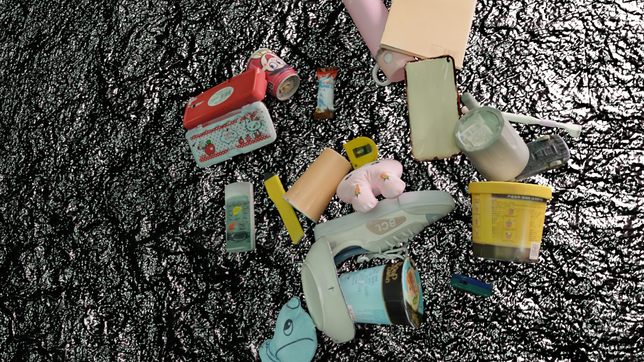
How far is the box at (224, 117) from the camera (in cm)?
89.3
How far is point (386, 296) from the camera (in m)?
0.689
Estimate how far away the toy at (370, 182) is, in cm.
76.2
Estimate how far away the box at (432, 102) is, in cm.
77.1
